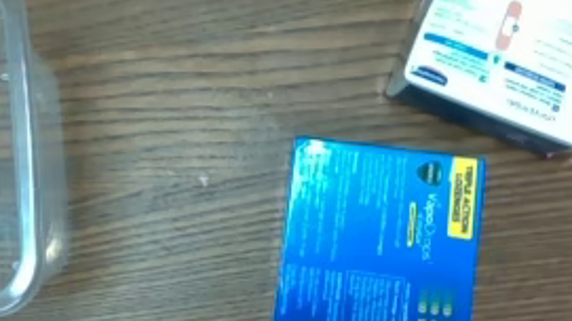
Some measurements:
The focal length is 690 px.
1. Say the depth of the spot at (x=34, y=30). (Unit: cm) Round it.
About 34 cm
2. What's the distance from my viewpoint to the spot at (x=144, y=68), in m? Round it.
About 0.34 m
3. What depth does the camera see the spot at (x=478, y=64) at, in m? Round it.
About 0.32 m
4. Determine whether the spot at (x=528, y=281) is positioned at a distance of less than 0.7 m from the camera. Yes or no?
Yes
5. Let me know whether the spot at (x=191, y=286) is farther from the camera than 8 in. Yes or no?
Yes
